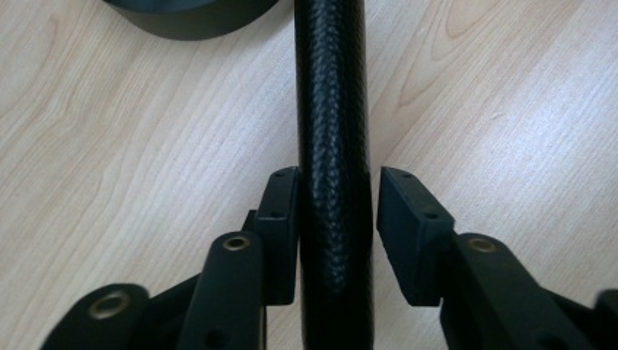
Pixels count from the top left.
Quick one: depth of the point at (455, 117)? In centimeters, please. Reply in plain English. The point at (455, 117) sits 17.0 centimeters from the camera.
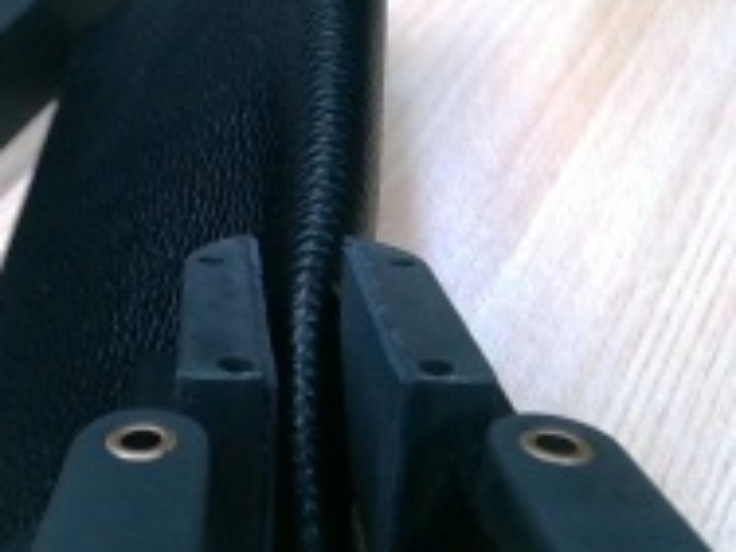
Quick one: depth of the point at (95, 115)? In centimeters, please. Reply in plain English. The point at (95, 115) sits 19.8 centimeters from the camera.
